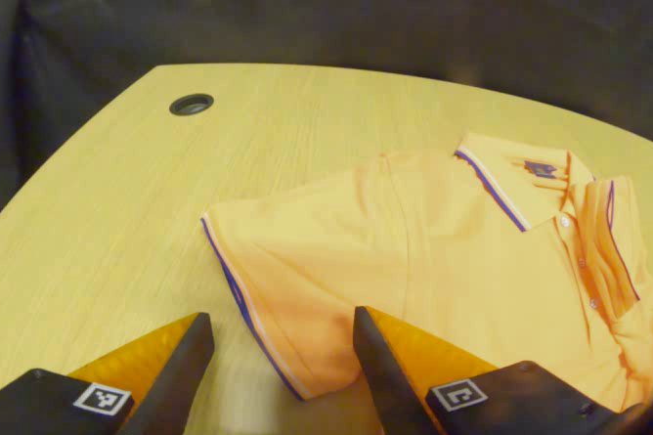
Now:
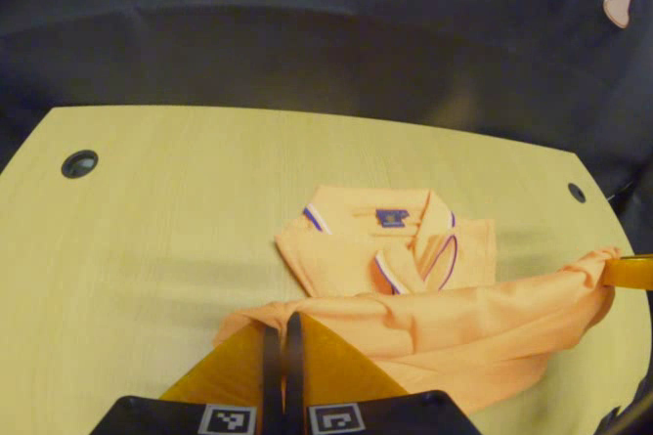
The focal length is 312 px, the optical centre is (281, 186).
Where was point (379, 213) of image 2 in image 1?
[529, 165]
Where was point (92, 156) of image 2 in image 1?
[206, 100]
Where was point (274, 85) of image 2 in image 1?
[399, 48]
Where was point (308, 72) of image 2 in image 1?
[432, 36]
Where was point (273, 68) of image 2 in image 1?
[398, 30]
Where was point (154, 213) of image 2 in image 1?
[284, 148]
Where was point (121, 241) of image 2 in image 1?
[241, 173]
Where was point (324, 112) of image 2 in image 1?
[447, 81]
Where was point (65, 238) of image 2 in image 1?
[165, 169]
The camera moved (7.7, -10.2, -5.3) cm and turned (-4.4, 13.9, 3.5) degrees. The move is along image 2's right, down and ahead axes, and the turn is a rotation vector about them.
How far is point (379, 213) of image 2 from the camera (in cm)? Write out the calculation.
Same point in image 1: (529, 165)
Lens distortion: too large to triangulate
Depth ≈ 36.8 cm
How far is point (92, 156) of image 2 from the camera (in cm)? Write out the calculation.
Same point in image 1: (206, 100)
Lens distortion: too large to triangulate
Depth ≈ 40.9 cm
